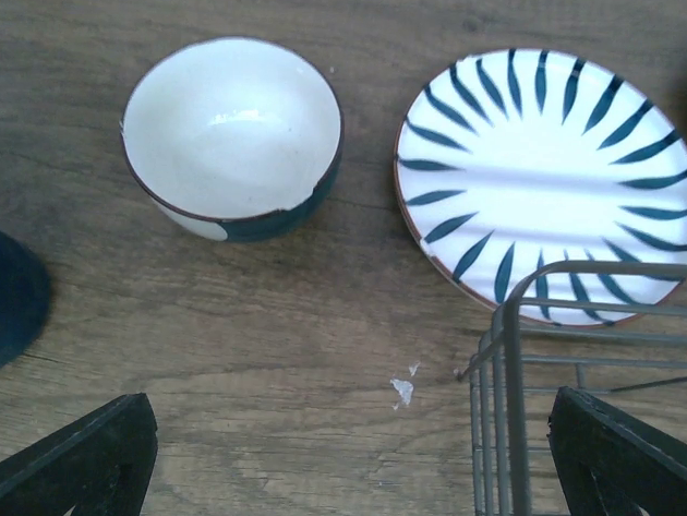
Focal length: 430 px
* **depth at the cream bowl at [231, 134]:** 10.8 inches
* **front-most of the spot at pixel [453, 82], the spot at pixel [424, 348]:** the spot at pixel [424, 348]
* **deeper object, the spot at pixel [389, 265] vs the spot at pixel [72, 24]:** the spot at pixel [72, 24]
